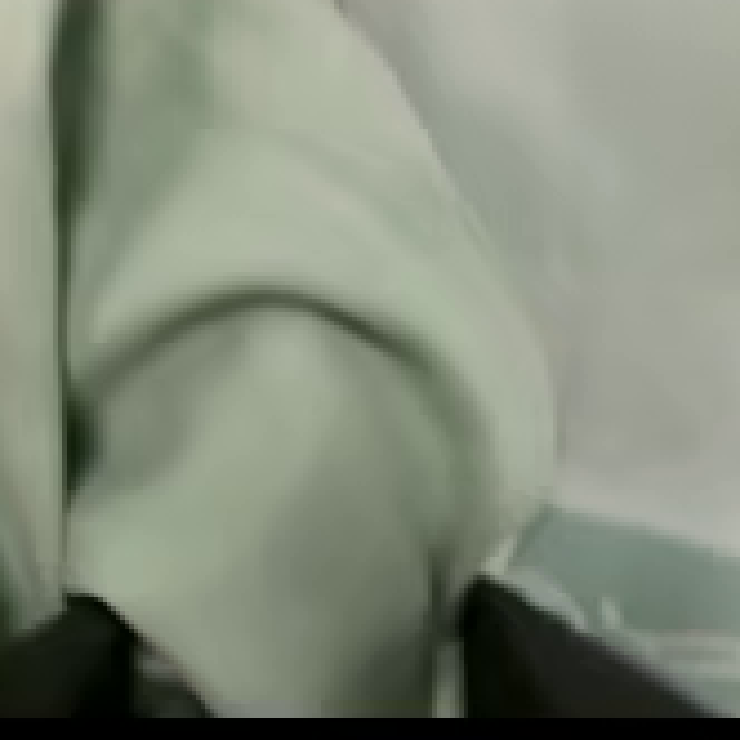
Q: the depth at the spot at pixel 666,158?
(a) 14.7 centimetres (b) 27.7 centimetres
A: a
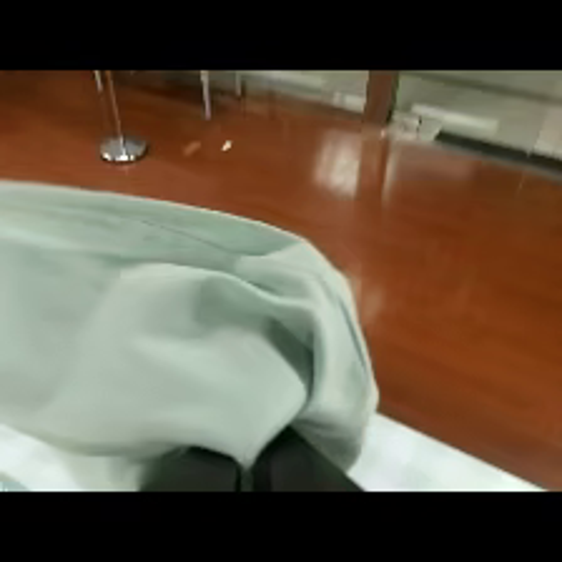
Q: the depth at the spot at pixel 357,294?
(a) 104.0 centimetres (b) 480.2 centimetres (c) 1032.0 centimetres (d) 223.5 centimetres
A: a
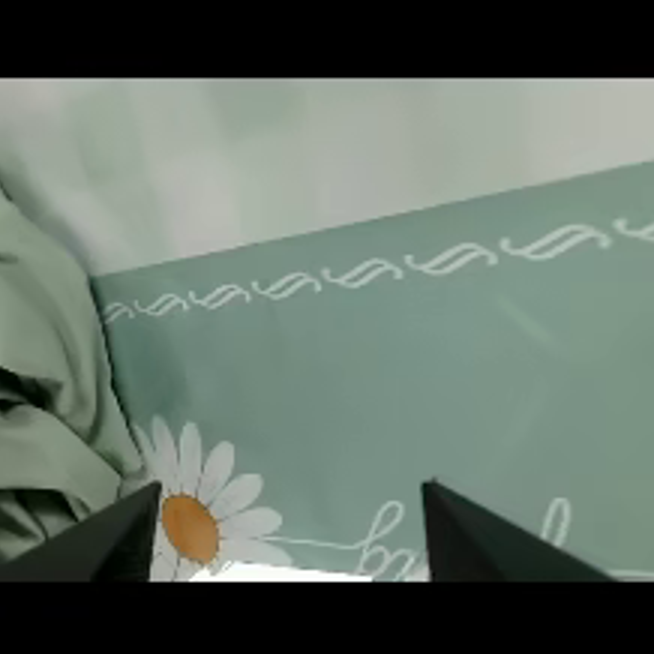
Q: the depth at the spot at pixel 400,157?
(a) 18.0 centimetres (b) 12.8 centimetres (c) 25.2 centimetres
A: c
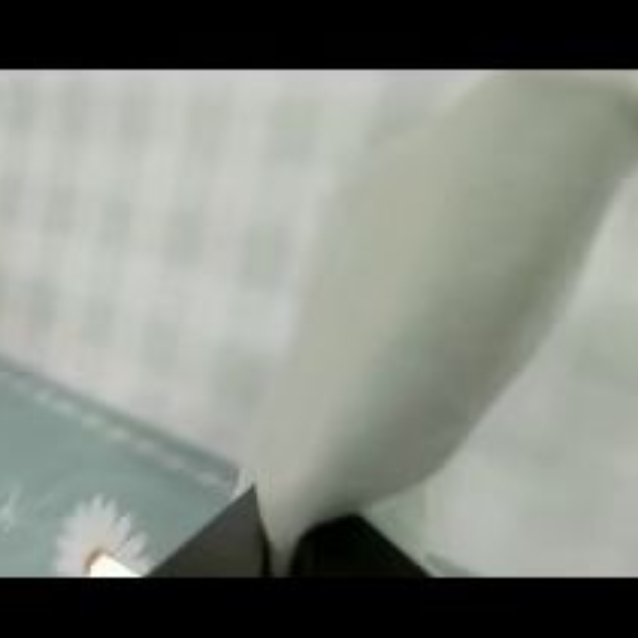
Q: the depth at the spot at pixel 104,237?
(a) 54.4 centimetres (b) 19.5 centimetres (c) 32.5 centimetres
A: a
